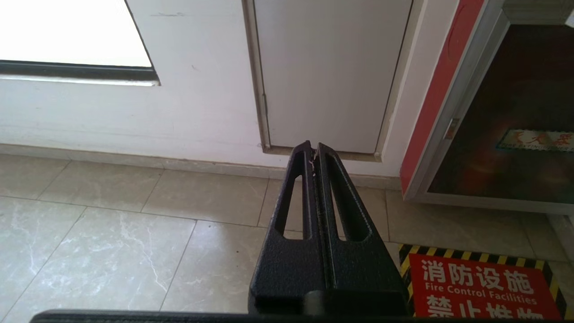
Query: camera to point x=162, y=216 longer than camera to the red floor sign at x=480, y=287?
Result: Yes
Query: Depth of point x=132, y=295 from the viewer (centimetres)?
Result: 114.5 centimetres
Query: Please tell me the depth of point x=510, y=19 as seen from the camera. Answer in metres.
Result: 0.672 metres
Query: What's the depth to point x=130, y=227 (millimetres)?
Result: 1353 millimetres
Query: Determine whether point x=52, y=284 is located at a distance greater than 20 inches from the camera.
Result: Yes
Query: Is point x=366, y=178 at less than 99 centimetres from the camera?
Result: No
